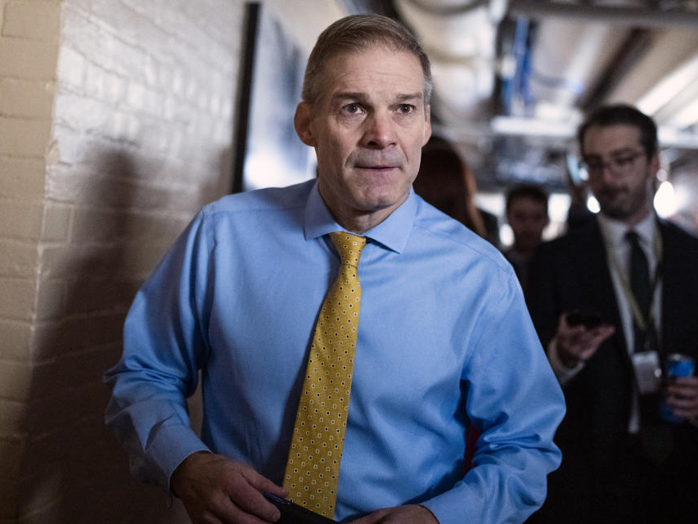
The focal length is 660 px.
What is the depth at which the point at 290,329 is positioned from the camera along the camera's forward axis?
47.6 inches

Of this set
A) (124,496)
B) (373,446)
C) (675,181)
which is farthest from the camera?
(675,181)

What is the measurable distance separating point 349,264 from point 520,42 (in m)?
4.00

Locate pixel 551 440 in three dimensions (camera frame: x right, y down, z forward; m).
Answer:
(0.38, 0.33, 1.21)

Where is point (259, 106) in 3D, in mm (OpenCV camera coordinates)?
(-329, -575, 2427)

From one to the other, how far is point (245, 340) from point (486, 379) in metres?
0.46

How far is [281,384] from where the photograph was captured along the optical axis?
1.19 metres

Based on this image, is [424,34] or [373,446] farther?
[424,34]

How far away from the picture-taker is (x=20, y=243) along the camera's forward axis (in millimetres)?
1365

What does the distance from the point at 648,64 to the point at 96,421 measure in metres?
4.97

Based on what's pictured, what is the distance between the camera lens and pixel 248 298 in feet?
4.08

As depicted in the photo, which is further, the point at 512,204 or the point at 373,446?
the point at 512,204

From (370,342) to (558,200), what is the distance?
37.6 feet

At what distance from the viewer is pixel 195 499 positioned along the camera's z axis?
1.08 m

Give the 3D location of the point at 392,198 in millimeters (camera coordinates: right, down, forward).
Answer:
(78, -114, 1173)

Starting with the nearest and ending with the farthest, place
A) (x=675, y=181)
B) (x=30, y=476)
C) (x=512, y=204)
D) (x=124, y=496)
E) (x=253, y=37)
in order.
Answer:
(x=30, y=476)
(x=124, y=496)
(x=253, y=37)
(x=512, y=204)
(x=675, y=181)

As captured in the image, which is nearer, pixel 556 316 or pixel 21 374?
pixel 21 374

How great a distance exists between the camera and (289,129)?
288 cm

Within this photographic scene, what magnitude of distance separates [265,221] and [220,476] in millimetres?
496

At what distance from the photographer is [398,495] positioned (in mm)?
1191

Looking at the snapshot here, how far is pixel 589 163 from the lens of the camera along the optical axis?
200cm

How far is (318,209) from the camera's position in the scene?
1277mm

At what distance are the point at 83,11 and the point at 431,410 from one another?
1.09m
